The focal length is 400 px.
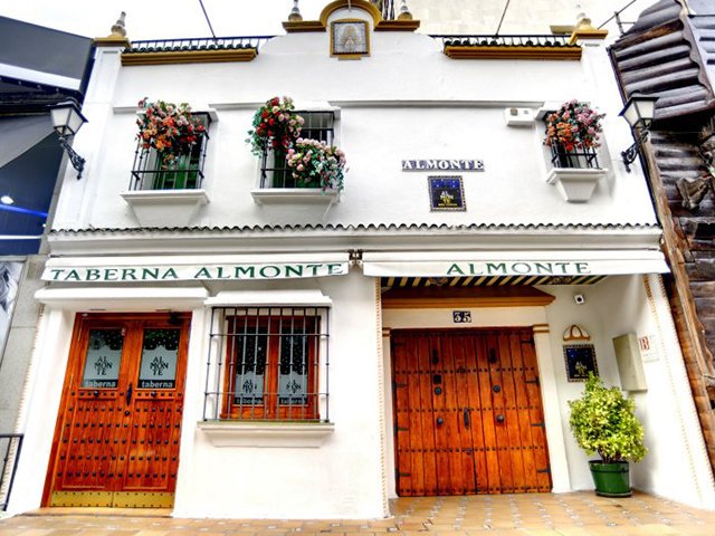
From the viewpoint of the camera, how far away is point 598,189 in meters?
6.10

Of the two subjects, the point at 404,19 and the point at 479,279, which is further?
the point at 404,19

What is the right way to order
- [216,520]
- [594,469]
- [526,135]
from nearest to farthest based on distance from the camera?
1. [216,520]
2. [594,469]
3. [526,135]

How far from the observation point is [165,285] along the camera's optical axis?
5449 millimetres

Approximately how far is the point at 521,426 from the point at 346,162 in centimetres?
489

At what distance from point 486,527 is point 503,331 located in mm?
3161

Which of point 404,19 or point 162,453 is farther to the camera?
point 404,19

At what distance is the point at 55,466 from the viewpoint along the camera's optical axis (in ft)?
16.7

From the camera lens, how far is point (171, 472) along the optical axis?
510 cm

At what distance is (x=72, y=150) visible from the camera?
5.89m

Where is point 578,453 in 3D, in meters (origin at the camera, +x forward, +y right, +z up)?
(6.05, 3.30, -2.79)

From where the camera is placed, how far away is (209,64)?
22.8ft

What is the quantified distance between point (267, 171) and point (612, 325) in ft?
19.1

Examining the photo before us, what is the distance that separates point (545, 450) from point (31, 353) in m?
7.29

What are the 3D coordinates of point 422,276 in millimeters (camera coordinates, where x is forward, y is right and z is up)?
(5176, 838, -107)

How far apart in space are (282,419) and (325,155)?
355 centimetres

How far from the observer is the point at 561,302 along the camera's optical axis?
264 inches

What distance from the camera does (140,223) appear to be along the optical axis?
5848 mm

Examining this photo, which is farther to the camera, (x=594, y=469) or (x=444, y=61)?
(x=444, y=61)

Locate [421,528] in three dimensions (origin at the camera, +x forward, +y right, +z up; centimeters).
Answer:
(427, 68, -276)

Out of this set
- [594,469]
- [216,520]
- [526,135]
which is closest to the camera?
[216,520]

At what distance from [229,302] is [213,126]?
10.2 ft

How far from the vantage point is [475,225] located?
17.9 ft
